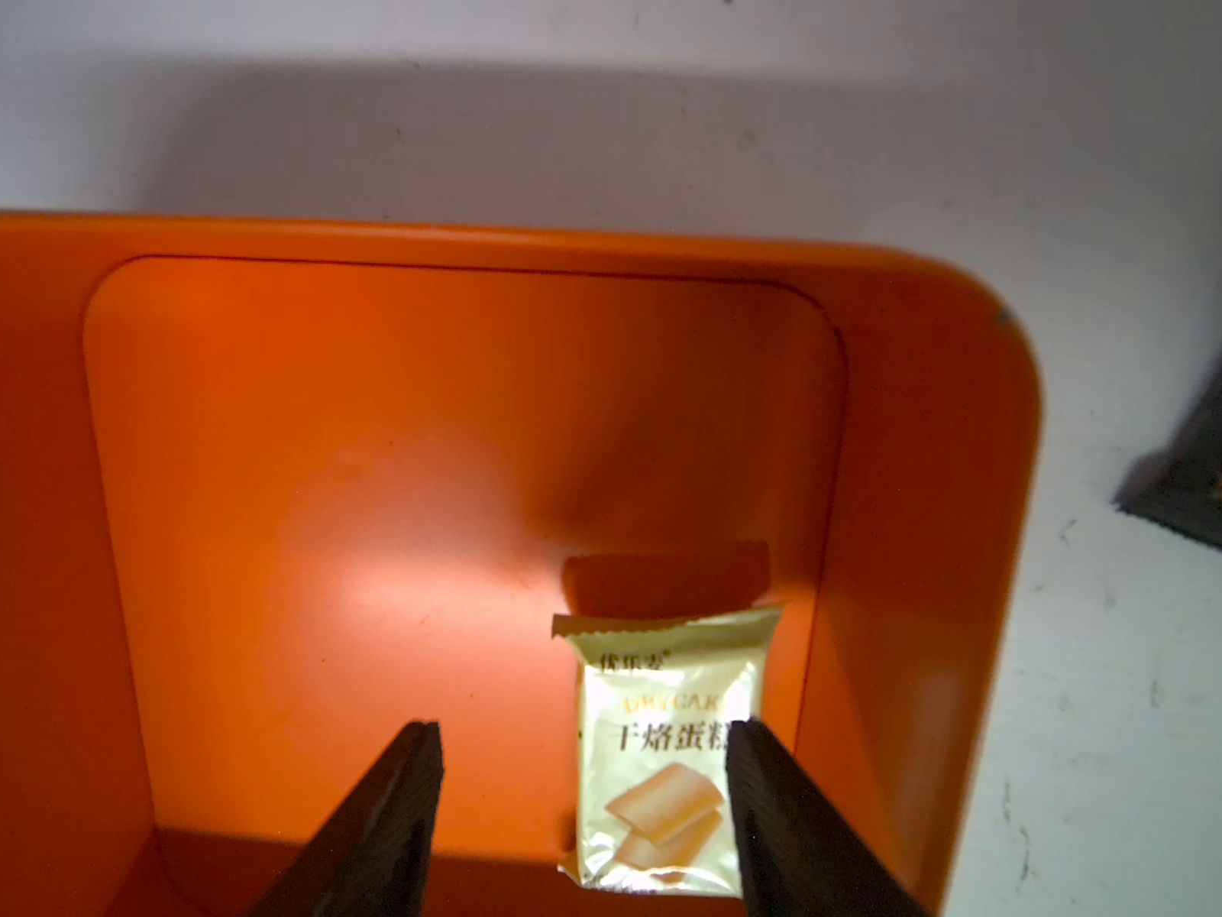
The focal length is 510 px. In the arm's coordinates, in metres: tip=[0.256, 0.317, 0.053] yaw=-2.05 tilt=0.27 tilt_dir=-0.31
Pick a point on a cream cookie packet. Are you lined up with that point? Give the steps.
Cream cookie packet: at (670, 714)
Where the gripper would land: (586, 663)
Gap right in the image ≈ 0.020 m
Gap up in the image ≈ -0.011 m
Image right, in the arm's axes = (cos(yaw), sin(yaw)) = (cos(-2.05), sin(-2.05)) = (-0.461, -0.887)
Image up, in the arm's axes = (-sin(yaw), cos(yaw)) = (0.887, -0.461)
Move = gap right × image right + gap up × image up = 0.020 × (-0.461, -0.887) + (-0.011) × (0.887, -0.461) = (-0.019, -0.013) m
Target = tip + move = (0.256, 0.317) + (-0.019, -0.013) = (0.237, 0.304) m
Distance to move = √((-0.019)² + (-0.013)²) = 0.023 m
Lined up (within 0.02 m)? 0.023 ≥ 0.02, so no
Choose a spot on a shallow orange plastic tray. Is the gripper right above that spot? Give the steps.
Shallow orange plastic tray: at (399, 491)
Where the gripper would land: (586, 663)
Gap right in the image ≈ -0.047 m
Gap up in the image ≈ 0.034 m
Image right, in the arm's axes = (cos(yaw), sin(yaw)) = (cos(-2.05), sin(-2.05)) = (-0.461, -0.887)
Image up, in the arm's axes = (-sin(yaw), cos(yaw)) = (0.887, -0.461)
Move = gap right × image right + gap up × image up = -0.047 × (-0.461, -0.887) + 0.034 × (0.887, -0.461) = (0.052, 0.026) m
Target = tip + move = (0.256, 0.317) + (0.052, 0.026) = (0.308, 0.343) m
Distance to move = √(0.052² + 0.026²) = 0.058 m
Lined up (within 0.02 m)? 0.058 ≥ 0.02, so no
